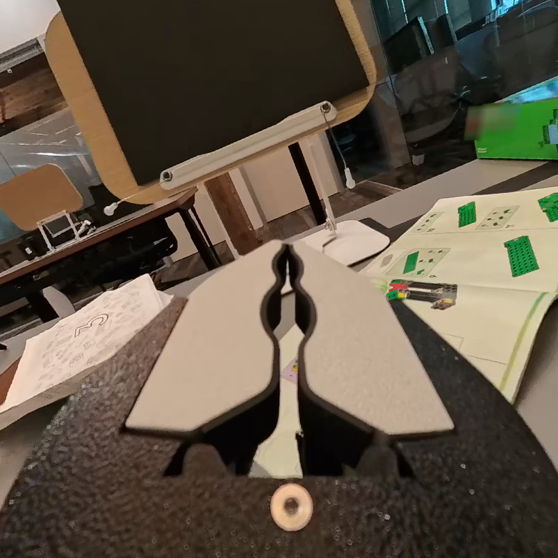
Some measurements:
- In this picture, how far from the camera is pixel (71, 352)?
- I'd estimate 37.2 cm.
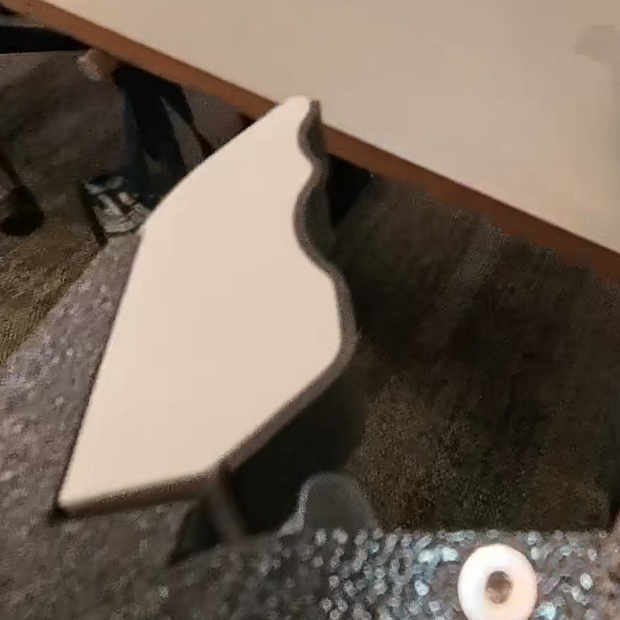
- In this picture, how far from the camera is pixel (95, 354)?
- I'd estimate 8.5 cm.
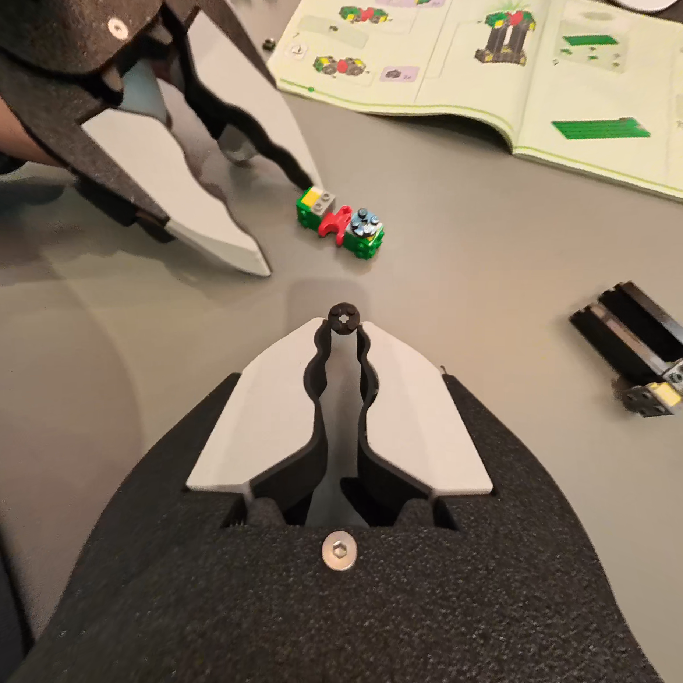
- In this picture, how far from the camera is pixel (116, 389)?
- I'd estimate 15.9 cm.
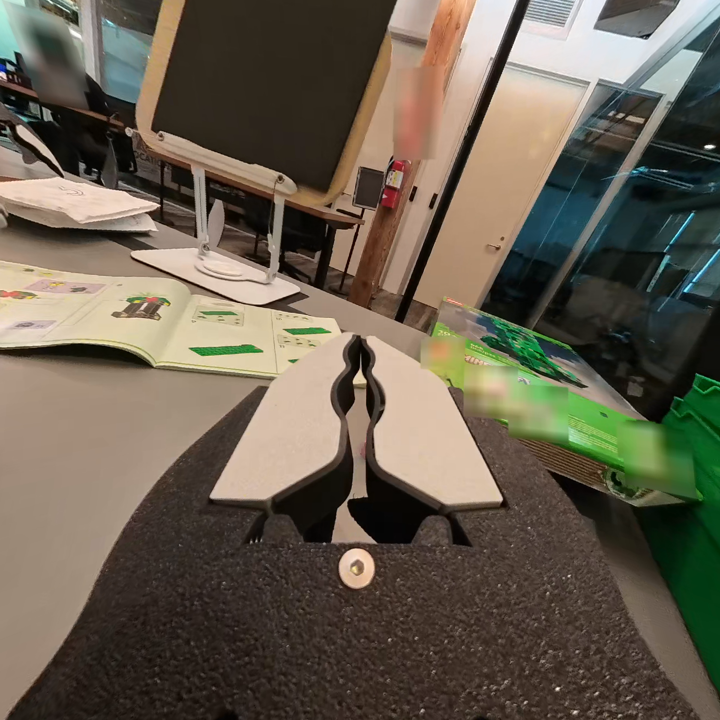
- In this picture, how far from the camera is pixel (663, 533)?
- I'd estimate 23.9 cm.
